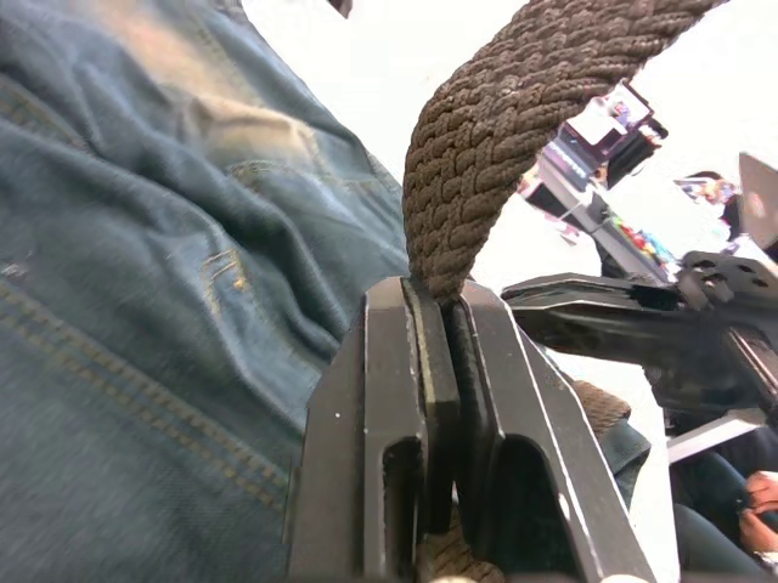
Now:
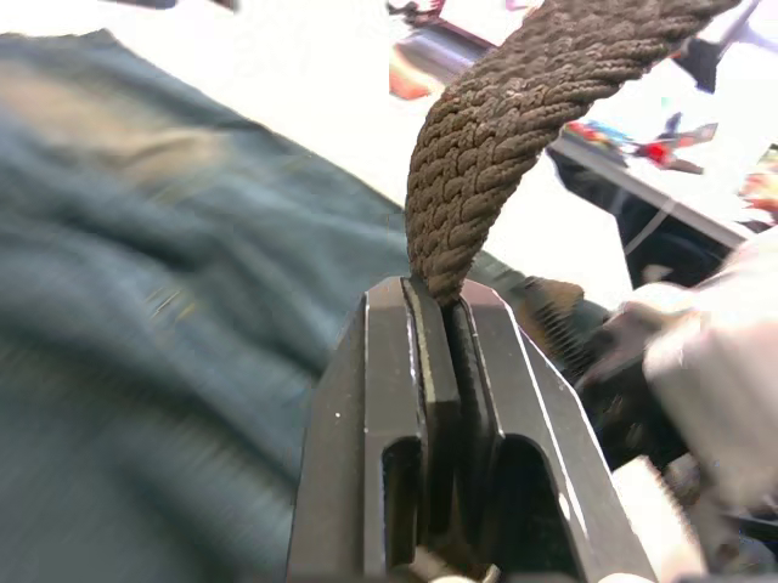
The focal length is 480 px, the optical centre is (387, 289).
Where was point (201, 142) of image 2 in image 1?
[291, 131]
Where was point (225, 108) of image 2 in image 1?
[324, 109]
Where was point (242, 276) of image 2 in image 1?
[298, 277]
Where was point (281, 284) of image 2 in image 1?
[333, 299]
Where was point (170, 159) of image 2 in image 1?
[259, 138]
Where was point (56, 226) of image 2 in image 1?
[135, 163]
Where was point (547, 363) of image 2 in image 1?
on the gripper
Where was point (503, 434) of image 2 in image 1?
on the gripper
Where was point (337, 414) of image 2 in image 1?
on the gripper
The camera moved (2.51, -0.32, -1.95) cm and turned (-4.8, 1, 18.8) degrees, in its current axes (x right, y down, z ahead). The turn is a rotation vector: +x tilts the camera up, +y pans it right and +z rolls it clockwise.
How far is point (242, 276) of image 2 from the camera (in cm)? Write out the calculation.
In image 1: (298, 277)
Lens distortion: small
Without the rotation = (298, 277) rotated by (4.8, -1, -18.8) degrees = (283, 268)
Parallax in x = 283 - 242 = 41 px
Pixels from centre = 283 - 387 = -104 px
Depth = (focal length · move right - pixels from centre · move ahead) / parallax = (480 · 2.51 - (-104) · (-1.95)) / 41 = (1204.8 - 202.8) / 41 = 1002 / 41 = 24.4 cm
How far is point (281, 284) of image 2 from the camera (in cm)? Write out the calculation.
In image 1: (333, 299)
Lens distortion: small
Without the rotation = (333, 299) rotated by (4.8, -1, -18.8) degrees = (324, 278)
Parallax in x = 324 - 281 = 43 px
Pixels from centre = 324 - 387 = -63 px
Depth = (focal length · move right - pixels from centre · move ahead) / parallax = (480 · 2.51 - (-63) · (-1.95)) / 43 = (1204.8 - 122.85) / 43 = 1081.95 / 43 = 25.2 cm
